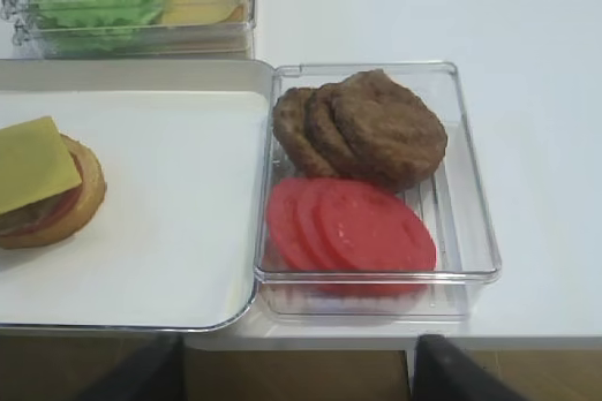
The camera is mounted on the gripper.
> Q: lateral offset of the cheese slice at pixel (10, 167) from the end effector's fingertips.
Left: 7.3 inches
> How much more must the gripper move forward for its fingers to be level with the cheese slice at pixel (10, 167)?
10.1 inches
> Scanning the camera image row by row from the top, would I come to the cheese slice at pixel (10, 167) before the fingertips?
Yes
